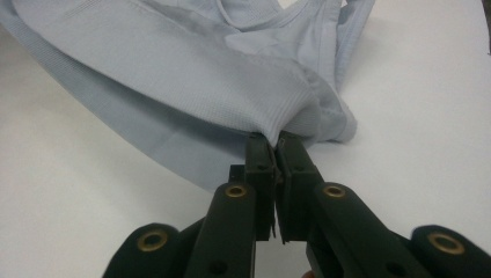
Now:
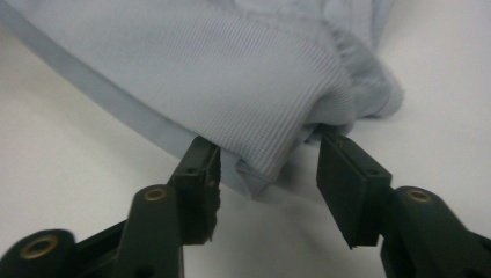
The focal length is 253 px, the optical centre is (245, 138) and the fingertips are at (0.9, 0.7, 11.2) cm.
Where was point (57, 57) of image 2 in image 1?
[73, 80]
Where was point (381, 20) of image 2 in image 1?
[343, 66]
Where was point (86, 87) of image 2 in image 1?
[95, 107]
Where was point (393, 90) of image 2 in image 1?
[348, 120]
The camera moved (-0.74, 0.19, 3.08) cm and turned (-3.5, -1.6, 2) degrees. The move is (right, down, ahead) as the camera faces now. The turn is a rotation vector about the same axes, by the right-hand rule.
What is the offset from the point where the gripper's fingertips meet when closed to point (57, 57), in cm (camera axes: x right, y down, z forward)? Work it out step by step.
In image 1: (73, 80)
Lens distortion: small
Corrected for the turn = (73, 80) rotated by (3.5, 1.6, -2) degrees = (78, 71)
Disparity in x = 78 − 57 = 21 px
Pixels from centre = 78 − 245 = -167 px
Depth = (focal length × move right − pixels from centre × move ahead) / disparity = (253 × (-0.74) − (-167) × 3.08) / 21 = (-187.22 − (-514.36)) / 21 = 327.14 / 21 = 15.6 cm
Right of the camera ≈ -11.7 cm
Down from the camera ≈ -5.1 cm
From the fingertips = (right, down, depth) − fingertips = (-11.7, -5.1, 15.6) − (0.9, 0.7, 11.2) = (-12.6, -5.8, 4.4) cm
Between the fingers? no
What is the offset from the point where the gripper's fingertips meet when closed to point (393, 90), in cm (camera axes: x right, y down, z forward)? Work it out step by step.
In image 1: (348, 120)
Lens distortion: small
Corrected for the turn = (348, 120) rotated by (3.5, 1.6, -2) degrees = (356, 100)
Disparity in x = 356 − 393 = -37 px
Pixels from centre = 356 − 245 = 111 px
Depth = (focal length × move right − pixels from centre × move ahead) / disparity = (253 × (-0.74) − 111 × 3.08) / (-37) = (-187.22 − 341.88) / (-37) = -529.1 / (-37) = 14.3 cm
Right of the camera = (x − centre x) × depth / focal length = (393 − 245) × 14.3 / 253 = 8.4 cm
Down from the camera = (y − centre y) × depth / focal length = (90 − 138) × 14.3 / 253 = -2.7 cm
From the fingertips = (right, down, depth) − fingertips = (8.4, -2.7, 14.3) − (0.9, 0.7, 11.2) = (7.5, -3.4, 3.1) cm
Between the fingers? no
